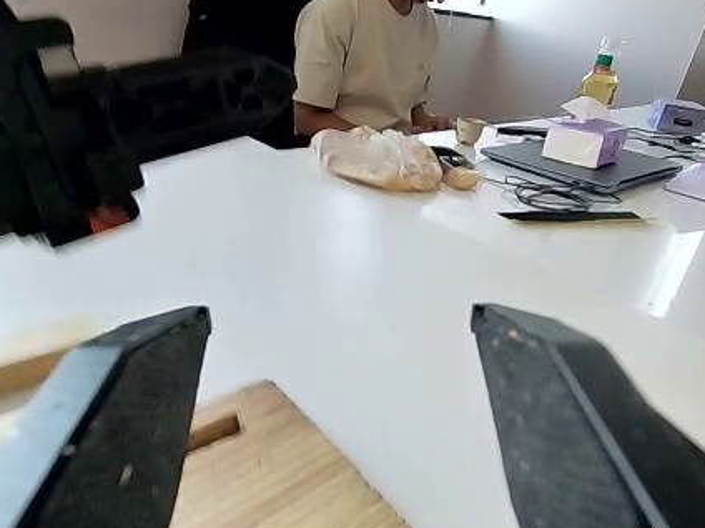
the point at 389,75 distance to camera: 127.3 cm.
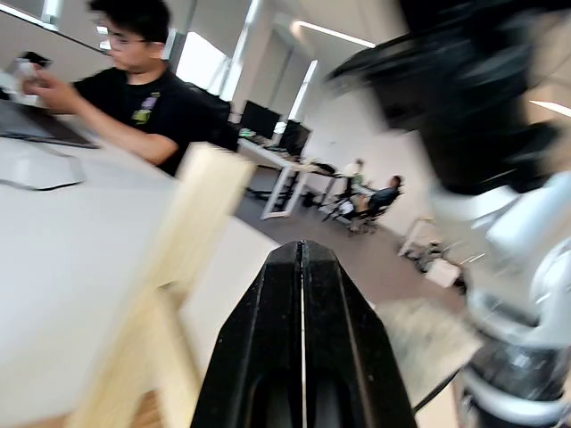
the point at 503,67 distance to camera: 13.4 cm.
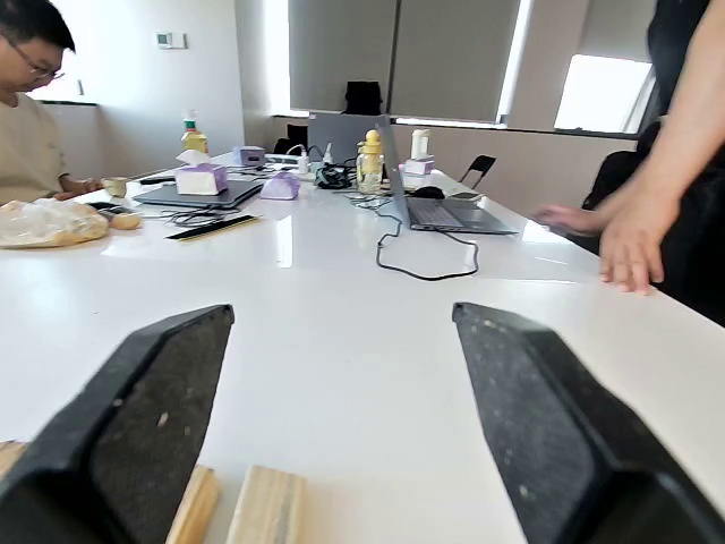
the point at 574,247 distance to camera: 71.8 cm.
